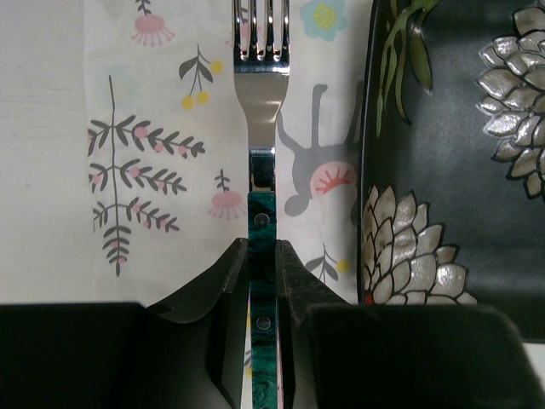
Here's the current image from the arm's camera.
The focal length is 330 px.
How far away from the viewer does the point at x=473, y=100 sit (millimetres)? That's 185 mm.
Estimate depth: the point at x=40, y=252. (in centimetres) About 20.7 cm.
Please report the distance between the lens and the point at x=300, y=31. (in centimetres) Close to 18.7 cm.
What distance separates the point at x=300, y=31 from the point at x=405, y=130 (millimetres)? 81 mm
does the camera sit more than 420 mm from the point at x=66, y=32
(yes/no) No
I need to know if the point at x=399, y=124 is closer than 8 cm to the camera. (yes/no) No
